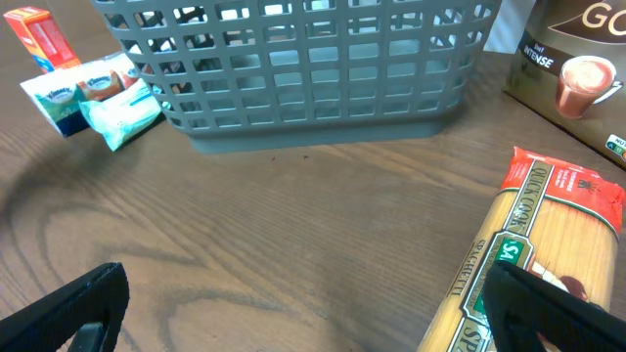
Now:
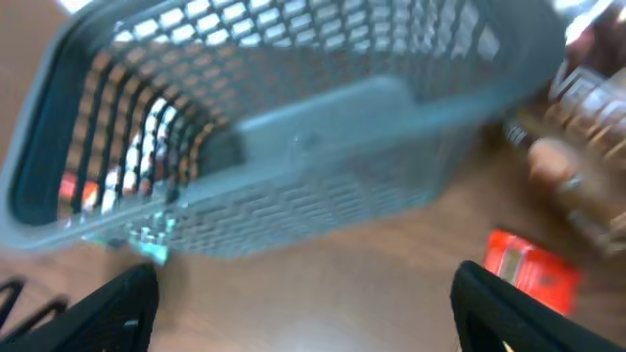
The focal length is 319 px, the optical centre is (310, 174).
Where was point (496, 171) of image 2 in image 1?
[514, 121]
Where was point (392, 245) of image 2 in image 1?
[391, 164]
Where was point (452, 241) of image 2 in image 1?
[463, 166]
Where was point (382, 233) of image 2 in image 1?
[381, 153]
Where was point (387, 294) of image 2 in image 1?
[377, 204]
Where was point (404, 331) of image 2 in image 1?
[393, 242]
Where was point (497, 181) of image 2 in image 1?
[515, 128]
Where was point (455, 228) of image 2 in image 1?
[467, 157]
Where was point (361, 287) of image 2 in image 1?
[345, 195]
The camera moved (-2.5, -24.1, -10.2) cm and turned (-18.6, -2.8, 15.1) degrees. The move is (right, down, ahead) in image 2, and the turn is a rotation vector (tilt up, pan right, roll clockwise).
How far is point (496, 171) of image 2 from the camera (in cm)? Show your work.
Match in image 1: (514, 121)
Lens distortion: small
Without the rotation = (514, 121) rotated by (18.6, 2.8, -15.1) degrees = (530, -66)
Parallax in y = -66 - 171 = -237 px
Pixels from centre = -66 - 174 = -240 px
Depth = (focal length × move down - pixels from centre × move ahead) / parallax = (319 × (-24.1) - (-240) × (-10.2)) / (-237) = (-7687.9 - 2448) / (-237) = -10135.9 / (-237) = 42.8 cm
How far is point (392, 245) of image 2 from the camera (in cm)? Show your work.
Match in image 1: (391, 164)
Lens distortion: small
Without the rotation = (391, 164) rotated by (18.6, 2.8, -15.1) degrees = (394, 30)
Parallax in y = 30 - 245 = -215 px
Pixels from centre = 30 - 174 = -144 px
Depth = (focal length × move down - pixels from centre × move ahead) / parallax = (319 × (-24.1) - (-144) × (-10.2)) / (-215) = (-7687.9 - 1468.8) / (-215) = -9156.7 / (-215) = 42.6 cm
